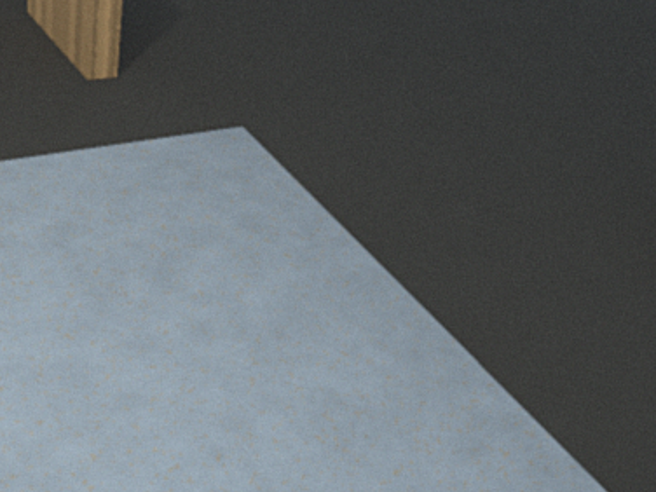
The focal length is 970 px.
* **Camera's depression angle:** 35°
